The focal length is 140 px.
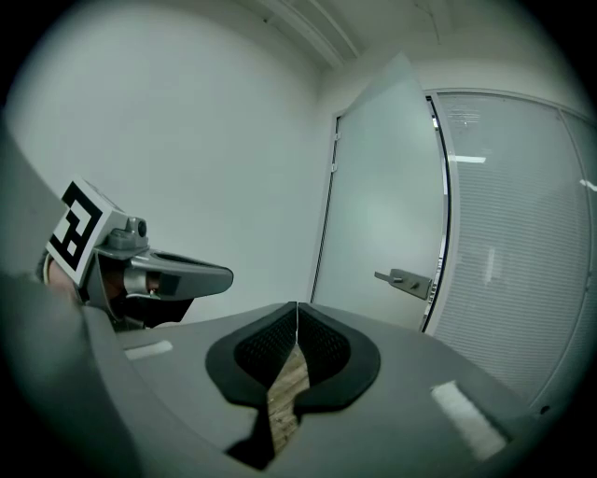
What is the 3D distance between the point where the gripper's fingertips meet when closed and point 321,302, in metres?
1.11

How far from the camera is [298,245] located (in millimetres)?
1097

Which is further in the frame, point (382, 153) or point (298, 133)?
point (298, 133)

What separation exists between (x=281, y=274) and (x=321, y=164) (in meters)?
1.00

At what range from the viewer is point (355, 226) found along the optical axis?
37.40 inches

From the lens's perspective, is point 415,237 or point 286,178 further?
point 286,178

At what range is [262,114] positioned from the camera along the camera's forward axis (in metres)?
0.88

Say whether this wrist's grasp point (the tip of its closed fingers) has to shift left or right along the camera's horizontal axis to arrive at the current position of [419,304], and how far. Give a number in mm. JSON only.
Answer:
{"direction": "right", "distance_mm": 689}

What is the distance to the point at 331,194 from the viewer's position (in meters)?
1.11

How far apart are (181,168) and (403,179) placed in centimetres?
134.5

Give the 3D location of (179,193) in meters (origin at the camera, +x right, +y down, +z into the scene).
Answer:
(-0.700, -0.259, 0.660)

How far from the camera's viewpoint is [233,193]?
0.83 m

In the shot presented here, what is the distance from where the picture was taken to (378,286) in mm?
804

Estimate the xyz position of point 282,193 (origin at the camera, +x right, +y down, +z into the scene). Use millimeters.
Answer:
(-125, -325, 1006)

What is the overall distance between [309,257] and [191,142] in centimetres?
118.6

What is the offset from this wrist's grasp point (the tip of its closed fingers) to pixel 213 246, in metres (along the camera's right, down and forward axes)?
(-0.520, -0.003, 0.680)

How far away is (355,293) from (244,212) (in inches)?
36.56

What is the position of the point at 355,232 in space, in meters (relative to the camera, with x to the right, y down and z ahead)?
(0.397, -0.035, 0.946)

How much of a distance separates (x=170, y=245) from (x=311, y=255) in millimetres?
997

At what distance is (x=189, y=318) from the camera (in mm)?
702

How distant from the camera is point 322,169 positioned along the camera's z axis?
116.1 centimetres

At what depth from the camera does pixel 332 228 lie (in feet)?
3.58

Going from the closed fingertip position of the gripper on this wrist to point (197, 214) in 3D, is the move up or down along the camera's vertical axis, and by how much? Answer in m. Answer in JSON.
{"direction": "up", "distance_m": 0.194}

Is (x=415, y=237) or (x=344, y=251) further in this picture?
(x=344, y=251)

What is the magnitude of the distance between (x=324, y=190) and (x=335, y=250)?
50.8 cm
